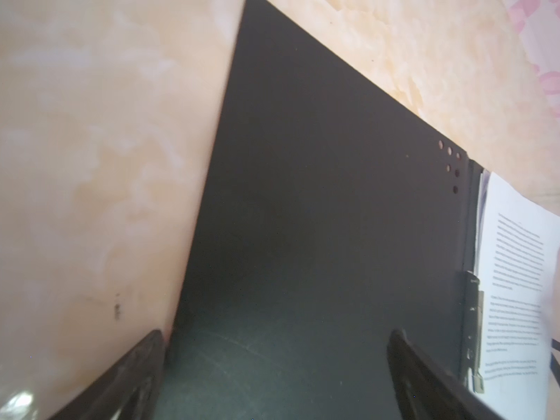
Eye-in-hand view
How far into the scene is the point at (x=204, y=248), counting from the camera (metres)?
0.104m
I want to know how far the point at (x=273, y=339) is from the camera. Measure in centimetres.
12.0cm
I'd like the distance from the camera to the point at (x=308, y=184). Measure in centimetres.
13.5cm
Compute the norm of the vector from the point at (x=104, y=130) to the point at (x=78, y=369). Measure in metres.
0.082m
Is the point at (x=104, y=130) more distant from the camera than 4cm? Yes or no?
Yes
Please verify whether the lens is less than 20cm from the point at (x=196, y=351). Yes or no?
Yes
